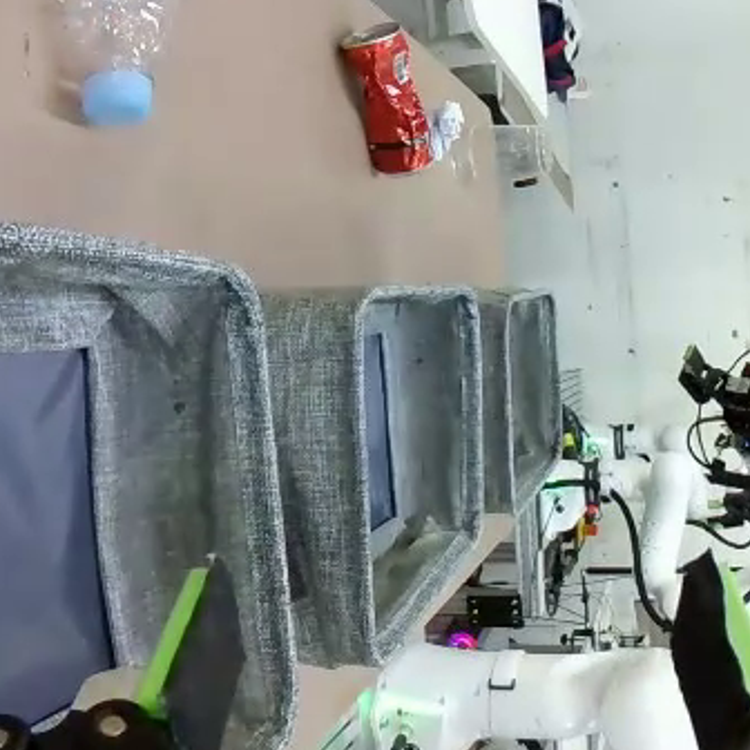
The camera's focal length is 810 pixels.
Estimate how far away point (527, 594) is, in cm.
203.4
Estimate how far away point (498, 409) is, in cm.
76.4
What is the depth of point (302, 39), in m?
0.57
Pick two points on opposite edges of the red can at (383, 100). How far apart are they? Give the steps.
Actual size ≈ 4.7 cm
Edges: (361, 107), (415, 92)
Size in the image = √((415 - 361)² + (107 - 92)²) = 56 px
